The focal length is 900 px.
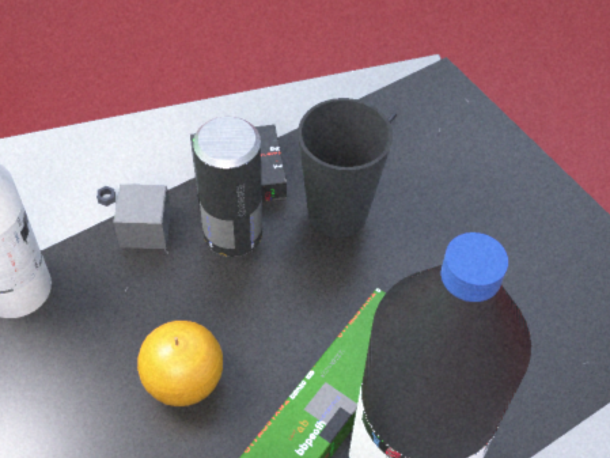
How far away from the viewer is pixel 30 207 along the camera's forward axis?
32.64 inches

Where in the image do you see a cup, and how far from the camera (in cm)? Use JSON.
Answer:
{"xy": [343, 144], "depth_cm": 80.0}

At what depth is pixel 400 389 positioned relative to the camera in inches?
18.99

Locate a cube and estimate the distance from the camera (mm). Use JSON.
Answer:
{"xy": [143, 216], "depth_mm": 775}

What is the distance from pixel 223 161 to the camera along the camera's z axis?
69.4 centimetres

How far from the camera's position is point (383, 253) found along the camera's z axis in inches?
31.86

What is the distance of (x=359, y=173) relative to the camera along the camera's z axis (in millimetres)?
725

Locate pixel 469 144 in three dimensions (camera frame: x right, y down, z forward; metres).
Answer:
(0.161, -0.083, 0.885)

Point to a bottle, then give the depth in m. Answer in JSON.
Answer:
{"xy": [435, 389], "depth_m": 0.471}

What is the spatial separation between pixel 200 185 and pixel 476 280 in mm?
352

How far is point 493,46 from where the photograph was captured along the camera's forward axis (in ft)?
6.353

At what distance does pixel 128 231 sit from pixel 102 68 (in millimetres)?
1168

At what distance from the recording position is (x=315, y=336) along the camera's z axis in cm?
76.0

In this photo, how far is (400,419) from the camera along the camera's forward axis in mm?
507

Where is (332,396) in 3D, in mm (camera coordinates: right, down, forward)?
(21, 127, 688)

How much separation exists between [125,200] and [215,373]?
7.26 inches
